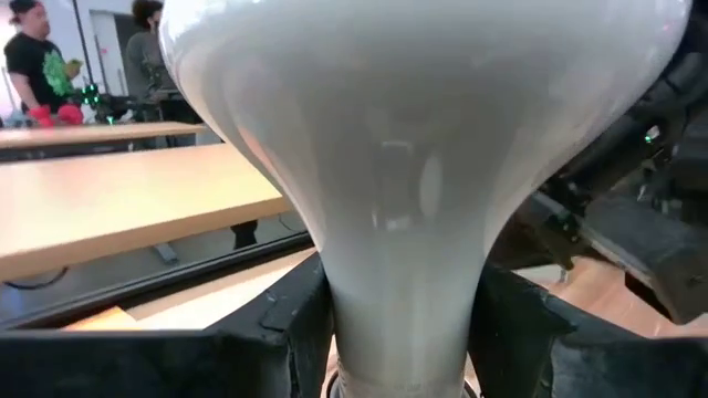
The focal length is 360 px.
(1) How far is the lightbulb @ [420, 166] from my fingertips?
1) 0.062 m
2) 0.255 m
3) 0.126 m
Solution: 1)
